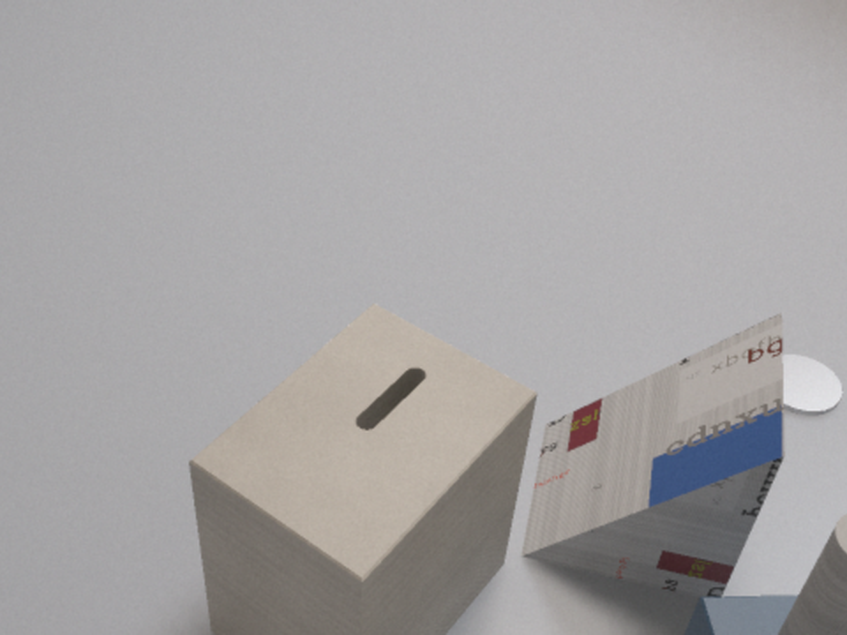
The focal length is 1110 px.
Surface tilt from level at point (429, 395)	0°
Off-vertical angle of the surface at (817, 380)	90°
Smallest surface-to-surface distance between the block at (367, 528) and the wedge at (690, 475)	0.6 cm
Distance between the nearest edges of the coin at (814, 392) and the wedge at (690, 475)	3.2 cm
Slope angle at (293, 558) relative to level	90°
